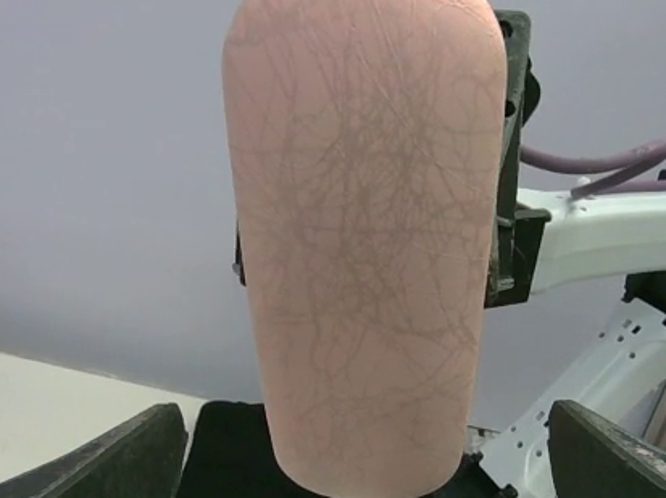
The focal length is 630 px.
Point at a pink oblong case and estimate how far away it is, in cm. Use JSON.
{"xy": [365, 55], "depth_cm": 12.1}
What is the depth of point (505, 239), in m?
0.239
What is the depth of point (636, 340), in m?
0.480
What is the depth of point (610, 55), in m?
0.658
